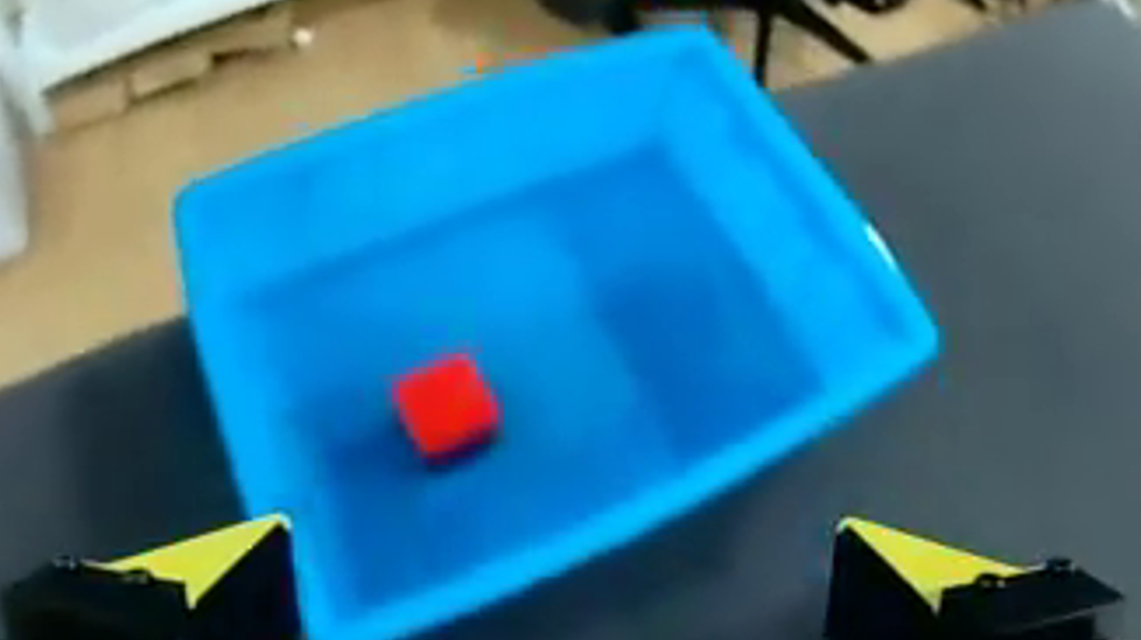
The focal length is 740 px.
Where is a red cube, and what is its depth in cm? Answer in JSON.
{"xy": [449, 414], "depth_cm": 24.9}
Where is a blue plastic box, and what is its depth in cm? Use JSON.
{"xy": [607, 222], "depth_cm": 33.0}
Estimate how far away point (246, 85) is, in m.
1.280
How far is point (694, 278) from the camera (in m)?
0.321
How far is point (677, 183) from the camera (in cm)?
34.4
